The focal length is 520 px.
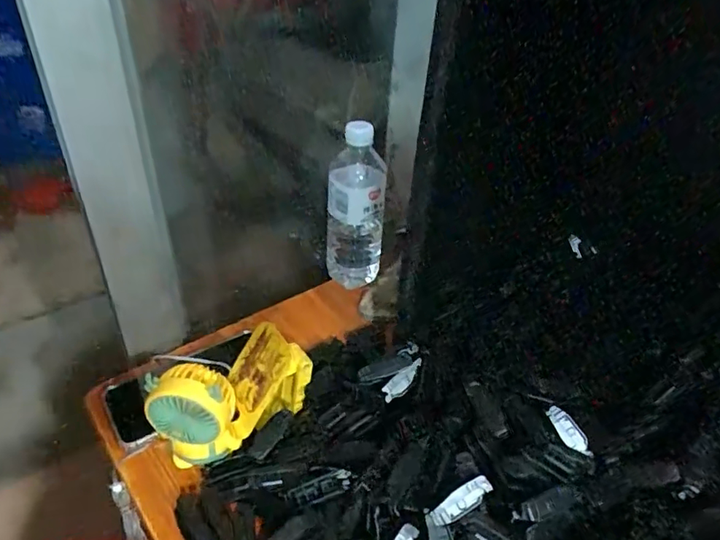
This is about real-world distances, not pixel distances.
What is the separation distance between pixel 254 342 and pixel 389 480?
0.165 m

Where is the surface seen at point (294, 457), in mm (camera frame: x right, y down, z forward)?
(-55, 158, 434)

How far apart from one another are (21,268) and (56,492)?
84.3 cm

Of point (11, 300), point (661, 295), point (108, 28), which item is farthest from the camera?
point (11, 300)

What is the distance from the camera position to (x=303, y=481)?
417 millimetres

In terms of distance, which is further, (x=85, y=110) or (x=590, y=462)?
(x=85, y=110)

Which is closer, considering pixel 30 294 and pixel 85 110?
pixel 85 110

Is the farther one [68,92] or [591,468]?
[68,92]

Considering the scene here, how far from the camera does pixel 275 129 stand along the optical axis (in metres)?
0.611

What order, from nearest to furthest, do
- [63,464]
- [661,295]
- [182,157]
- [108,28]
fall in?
[108,28]
[661,295]
[182,157]
[63,464]

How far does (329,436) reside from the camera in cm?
43.9

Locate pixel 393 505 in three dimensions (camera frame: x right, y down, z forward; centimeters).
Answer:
(2.5, 17.7, 38.8)

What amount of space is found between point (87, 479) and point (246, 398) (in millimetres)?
893

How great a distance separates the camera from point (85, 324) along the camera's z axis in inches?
55.80

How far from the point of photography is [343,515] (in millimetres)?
392

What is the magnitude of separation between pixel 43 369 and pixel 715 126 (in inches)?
58.38

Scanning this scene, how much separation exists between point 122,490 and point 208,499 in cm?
10.0

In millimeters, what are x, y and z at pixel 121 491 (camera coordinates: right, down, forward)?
(-217, 202, 470)

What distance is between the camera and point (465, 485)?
14.72 inches

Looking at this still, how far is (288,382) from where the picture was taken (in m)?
0.477

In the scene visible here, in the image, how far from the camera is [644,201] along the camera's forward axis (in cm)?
46.0

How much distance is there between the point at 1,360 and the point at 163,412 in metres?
1.209

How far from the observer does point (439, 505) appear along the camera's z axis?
36.8 cm
